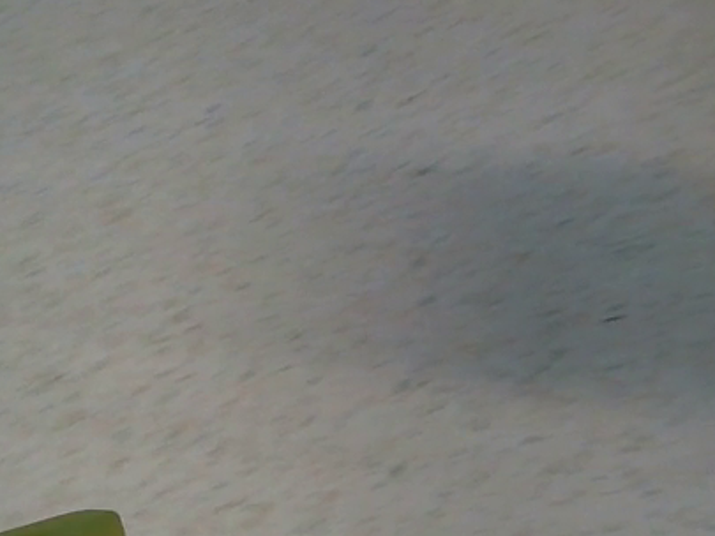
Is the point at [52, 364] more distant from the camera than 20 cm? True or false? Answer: true
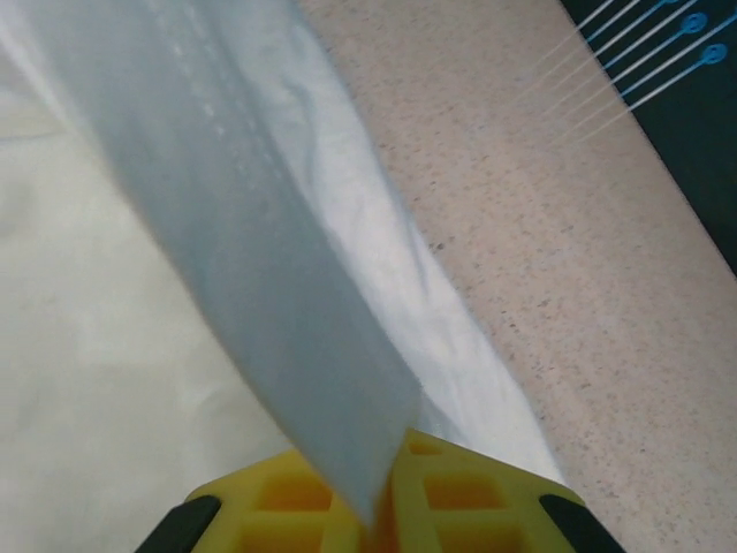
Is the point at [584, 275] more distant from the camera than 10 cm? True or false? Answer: true
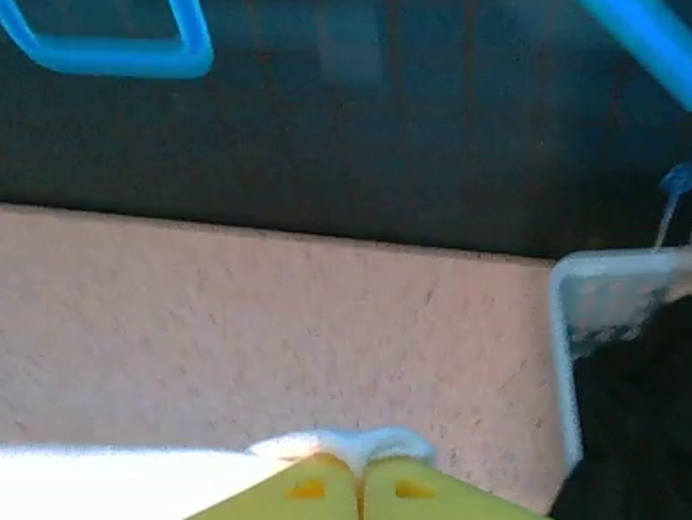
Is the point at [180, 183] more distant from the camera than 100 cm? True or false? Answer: false
